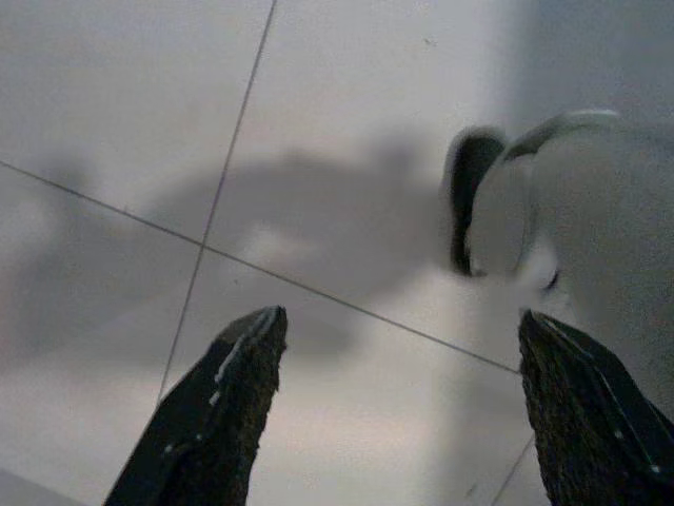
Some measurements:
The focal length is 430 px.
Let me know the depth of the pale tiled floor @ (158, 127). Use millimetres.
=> 611 mm
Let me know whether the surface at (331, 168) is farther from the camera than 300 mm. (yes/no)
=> Yes
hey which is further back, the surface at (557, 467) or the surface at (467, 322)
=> The surface at (467, 322)
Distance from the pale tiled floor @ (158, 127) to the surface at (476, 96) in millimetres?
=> 442 mm
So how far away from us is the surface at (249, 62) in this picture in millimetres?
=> 576 mm
